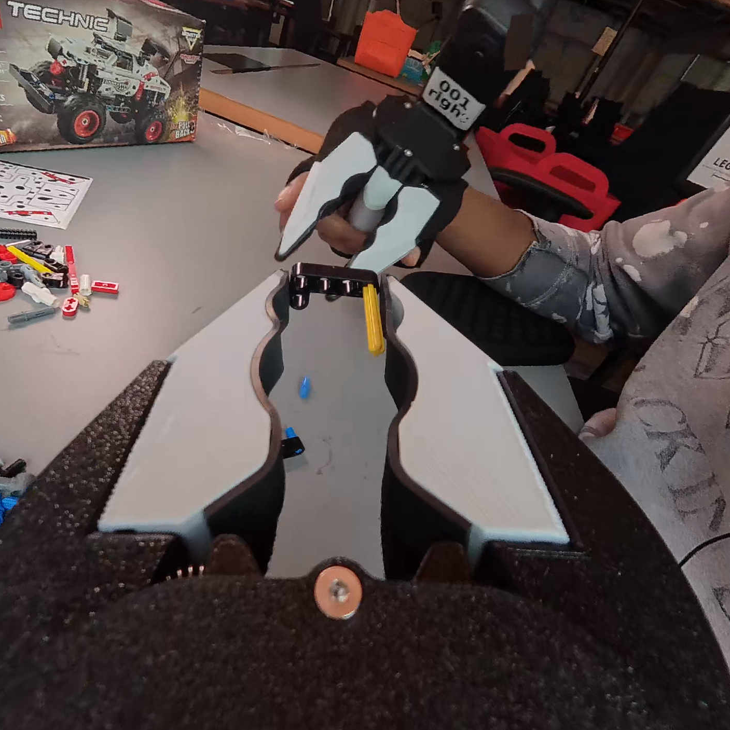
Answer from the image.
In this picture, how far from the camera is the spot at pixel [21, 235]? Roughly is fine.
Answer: Somewhere near 28 centimeters.
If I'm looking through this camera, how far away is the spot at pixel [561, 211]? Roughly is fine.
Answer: About 92 centimeters.
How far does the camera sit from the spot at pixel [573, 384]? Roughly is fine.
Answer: The camera is 45 centimeters from the spot at pixel [573, 384].
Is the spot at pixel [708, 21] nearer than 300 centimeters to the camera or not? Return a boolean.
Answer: False
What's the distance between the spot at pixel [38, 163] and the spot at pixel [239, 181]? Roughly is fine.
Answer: My estimate is 21 centimeters.
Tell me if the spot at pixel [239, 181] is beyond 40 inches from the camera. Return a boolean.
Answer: False
